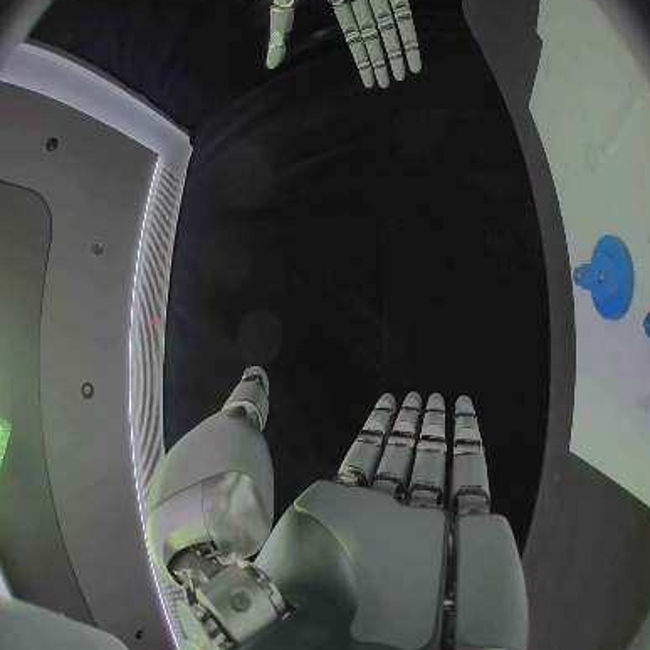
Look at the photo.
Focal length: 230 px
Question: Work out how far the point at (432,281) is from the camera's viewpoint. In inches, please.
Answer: Approx. 25.1 inches

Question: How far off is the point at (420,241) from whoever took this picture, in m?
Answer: Approx. 0.668 metres

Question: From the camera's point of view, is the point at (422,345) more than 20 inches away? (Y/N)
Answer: Y

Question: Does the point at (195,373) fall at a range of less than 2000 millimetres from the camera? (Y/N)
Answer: Y

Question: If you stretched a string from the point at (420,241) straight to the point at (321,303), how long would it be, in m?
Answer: Approx. 0.373 metres

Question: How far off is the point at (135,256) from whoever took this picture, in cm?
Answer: Approx. 126.6 centimetres

